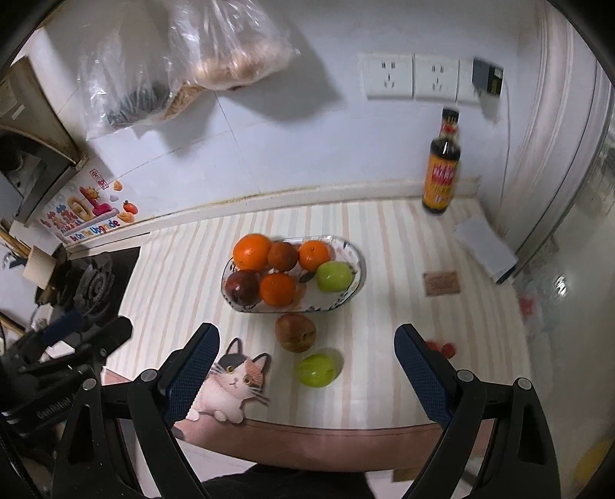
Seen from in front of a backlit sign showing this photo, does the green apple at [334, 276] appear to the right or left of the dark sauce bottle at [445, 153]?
Left.
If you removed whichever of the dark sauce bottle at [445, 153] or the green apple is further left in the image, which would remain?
The dark sauce bottle.
